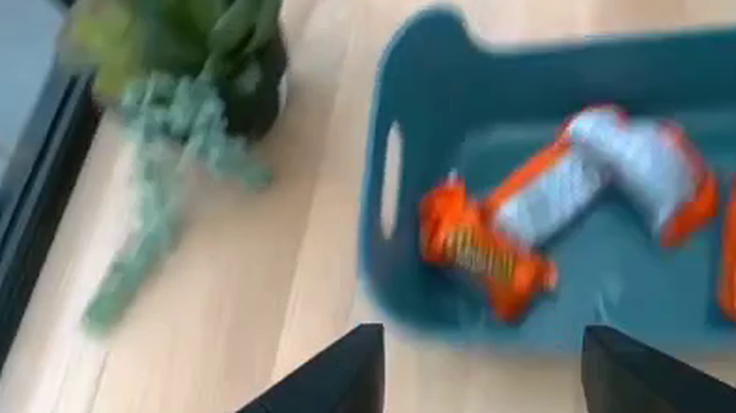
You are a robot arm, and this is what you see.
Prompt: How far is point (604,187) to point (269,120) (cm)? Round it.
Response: It's about 18 cm.

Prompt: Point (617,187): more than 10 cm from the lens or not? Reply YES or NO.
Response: YES.

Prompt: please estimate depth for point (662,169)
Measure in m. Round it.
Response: Somewhere near 0.25 m.

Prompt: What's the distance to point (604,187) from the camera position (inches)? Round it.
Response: It's about 11 in away.

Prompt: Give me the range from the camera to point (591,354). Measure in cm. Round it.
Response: Depth: 10 cm.

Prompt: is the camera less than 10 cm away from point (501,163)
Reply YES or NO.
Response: NO.

